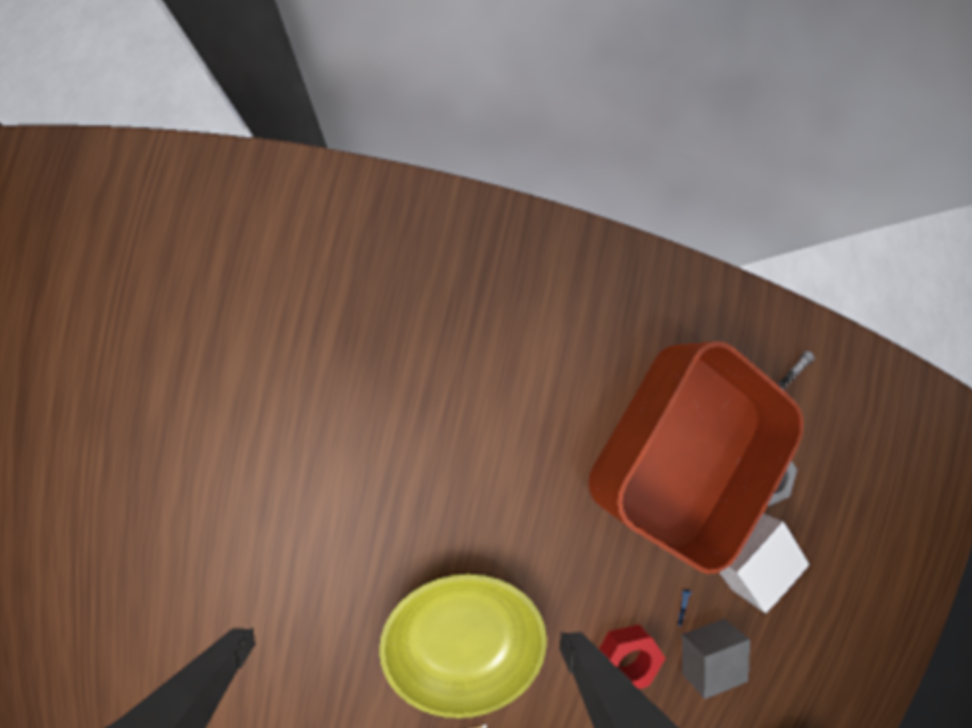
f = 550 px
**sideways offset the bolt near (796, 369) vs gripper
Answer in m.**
0.251 to the right

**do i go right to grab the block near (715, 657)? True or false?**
true

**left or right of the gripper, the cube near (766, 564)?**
right

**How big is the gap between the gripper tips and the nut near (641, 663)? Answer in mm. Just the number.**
250

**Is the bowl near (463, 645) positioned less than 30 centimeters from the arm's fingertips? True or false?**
true

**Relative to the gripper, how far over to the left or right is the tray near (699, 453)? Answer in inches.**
6.9 to the right

